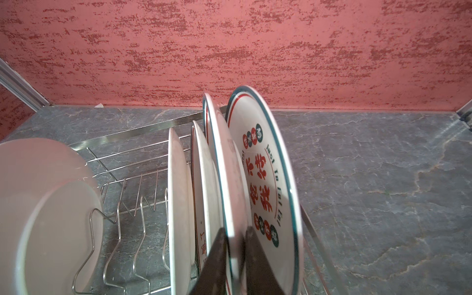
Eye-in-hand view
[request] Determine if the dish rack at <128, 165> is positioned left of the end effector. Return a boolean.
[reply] true
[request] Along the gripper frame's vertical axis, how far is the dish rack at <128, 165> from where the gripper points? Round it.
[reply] down by 11 centimeters
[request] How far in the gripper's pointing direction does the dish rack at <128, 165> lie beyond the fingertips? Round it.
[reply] ~24 centimeters
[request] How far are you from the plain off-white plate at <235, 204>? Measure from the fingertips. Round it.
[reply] ~2 centimeters
